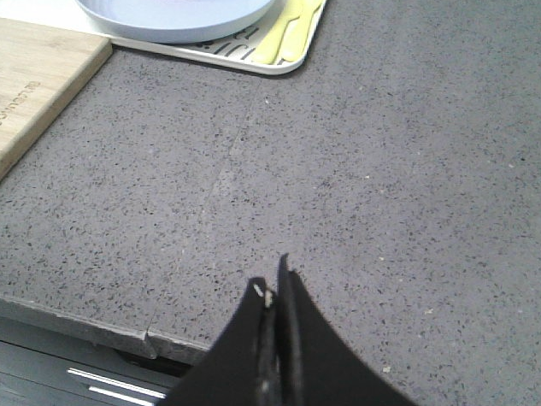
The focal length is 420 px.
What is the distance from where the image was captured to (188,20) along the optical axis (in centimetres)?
45.8

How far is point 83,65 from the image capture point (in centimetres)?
38.6

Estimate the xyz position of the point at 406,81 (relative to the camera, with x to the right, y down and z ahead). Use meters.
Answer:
(0.132, -0.118, 0.411)

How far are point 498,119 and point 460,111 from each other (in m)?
0.03

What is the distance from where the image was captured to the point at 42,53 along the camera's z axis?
39.7 cm

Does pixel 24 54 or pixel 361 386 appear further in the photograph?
pixel 24 54

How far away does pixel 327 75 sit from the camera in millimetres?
412

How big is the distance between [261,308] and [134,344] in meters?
0.19

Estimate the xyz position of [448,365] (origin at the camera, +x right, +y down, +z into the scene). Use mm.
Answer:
(101, 92, 245)

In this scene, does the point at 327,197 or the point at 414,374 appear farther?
the point at 327,197

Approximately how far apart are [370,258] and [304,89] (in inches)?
7.36

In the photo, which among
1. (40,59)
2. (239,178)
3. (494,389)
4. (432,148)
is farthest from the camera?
(40,59)

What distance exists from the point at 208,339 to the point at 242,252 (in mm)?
61

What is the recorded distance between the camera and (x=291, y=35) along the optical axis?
1.440 ft

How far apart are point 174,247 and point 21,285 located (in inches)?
3.78

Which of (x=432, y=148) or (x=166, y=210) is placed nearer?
(x=166, y=210)

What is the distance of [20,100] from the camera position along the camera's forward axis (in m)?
0.35

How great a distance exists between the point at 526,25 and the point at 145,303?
507 millimetres

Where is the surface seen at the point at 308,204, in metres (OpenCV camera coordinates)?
(0.029, 0.001, 0.313)

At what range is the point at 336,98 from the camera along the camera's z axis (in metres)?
0.39

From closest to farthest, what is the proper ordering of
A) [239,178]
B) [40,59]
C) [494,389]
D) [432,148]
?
1. [494,389]
2. [239,178]
3. [432,148]
4. [40,59]

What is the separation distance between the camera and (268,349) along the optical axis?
8.4 centimetres

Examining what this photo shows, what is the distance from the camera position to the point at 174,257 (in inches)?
11.09
